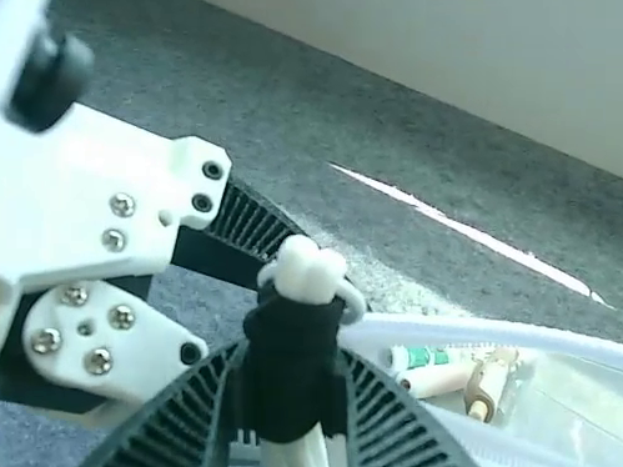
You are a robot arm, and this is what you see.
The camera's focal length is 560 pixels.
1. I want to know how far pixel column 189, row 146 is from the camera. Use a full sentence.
Looking through the camera, pixel column 189, row 146 is about 5.8 inches away.
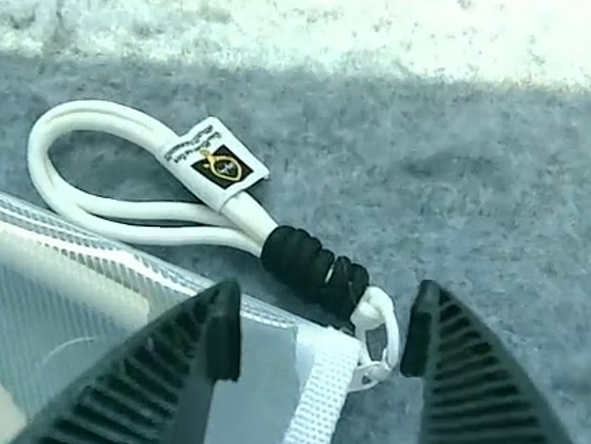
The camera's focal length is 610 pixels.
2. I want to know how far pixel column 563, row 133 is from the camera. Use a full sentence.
Looking through the camera, pixel column 563, row 133 is about 8.4 inches away.
